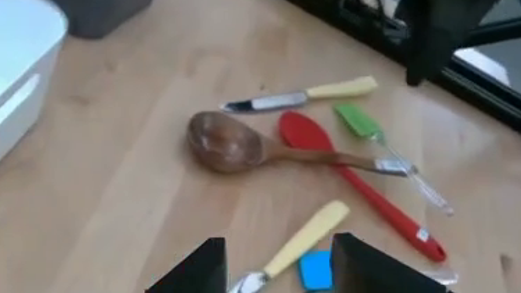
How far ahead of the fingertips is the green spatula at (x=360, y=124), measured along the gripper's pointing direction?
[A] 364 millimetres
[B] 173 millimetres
A
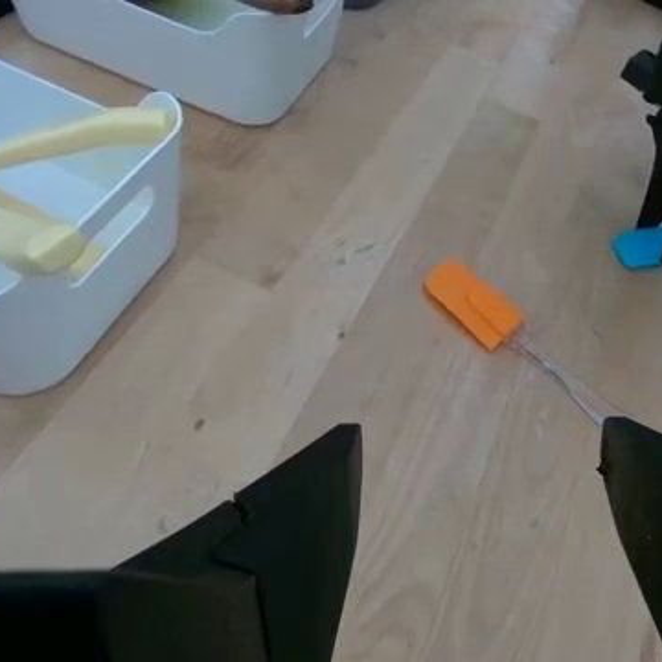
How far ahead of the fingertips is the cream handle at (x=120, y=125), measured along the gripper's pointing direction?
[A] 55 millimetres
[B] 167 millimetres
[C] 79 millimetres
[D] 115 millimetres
B
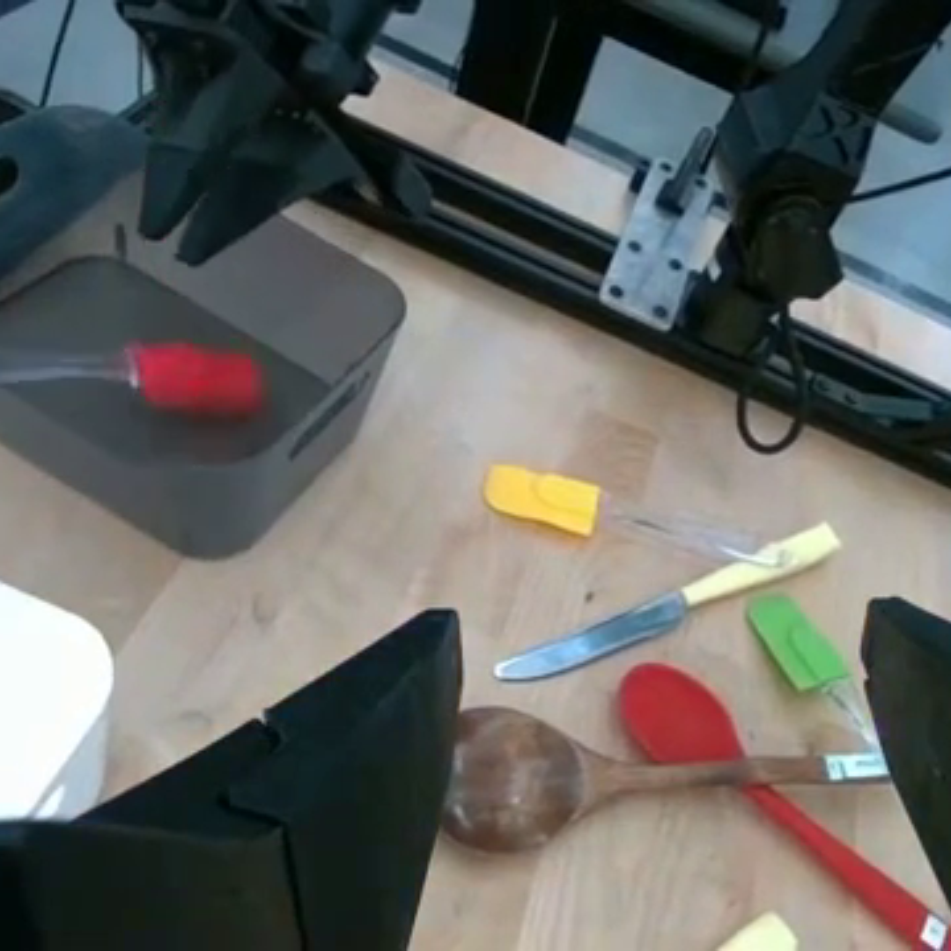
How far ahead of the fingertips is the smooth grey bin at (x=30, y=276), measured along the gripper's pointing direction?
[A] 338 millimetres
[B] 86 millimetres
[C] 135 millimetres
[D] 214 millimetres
A
